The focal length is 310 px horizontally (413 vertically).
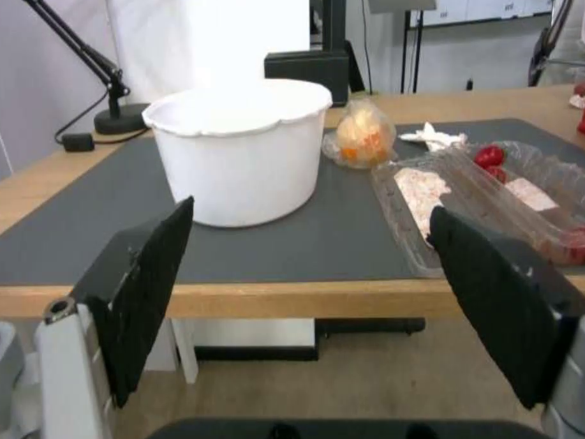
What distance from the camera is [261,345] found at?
1230mm

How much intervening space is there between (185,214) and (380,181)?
33.0cm

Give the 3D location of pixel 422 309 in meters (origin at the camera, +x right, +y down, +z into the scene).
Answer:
(0.115, 0.060, 0.275)

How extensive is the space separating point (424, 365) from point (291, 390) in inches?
20.10

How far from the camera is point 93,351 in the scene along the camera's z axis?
0.231 ft

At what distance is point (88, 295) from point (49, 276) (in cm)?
28.9

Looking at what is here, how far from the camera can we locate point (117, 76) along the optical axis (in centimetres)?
69.6

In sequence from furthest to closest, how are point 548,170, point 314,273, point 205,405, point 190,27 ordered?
point 205,405 → point 190,27 → point 548,170 → point 314,273

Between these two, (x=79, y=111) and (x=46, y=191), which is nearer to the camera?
(x=46, y=191)

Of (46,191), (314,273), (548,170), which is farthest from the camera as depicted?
(46,191)

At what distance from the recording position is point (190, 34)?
81.8 centimetres

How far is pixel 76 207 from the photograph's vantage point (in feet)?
1.33

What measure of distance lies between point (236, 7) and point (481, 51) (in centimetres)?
293.7

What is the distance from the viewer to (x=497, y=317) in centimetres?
8.9

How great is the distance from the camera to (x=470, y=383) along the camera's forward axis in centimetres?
111.9

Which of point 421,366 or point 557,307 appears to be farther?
point 421,366

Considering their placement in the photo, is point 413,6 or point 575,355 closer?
point 575,355

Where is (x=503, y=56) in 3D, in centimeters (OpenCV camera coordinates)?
(197.0, -114.5, 289.0)

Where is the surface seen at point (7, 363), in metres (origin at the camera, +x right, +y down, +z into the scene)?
(-0.063, 0.024, 0.067)

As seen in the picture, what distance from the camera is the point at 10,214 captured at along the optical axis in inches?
15.77

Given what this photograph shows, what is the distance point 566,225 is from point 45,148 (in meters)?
1.19

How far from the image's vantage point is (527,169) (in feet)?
1.24

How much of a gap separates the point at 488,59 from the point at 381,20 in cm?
107.7
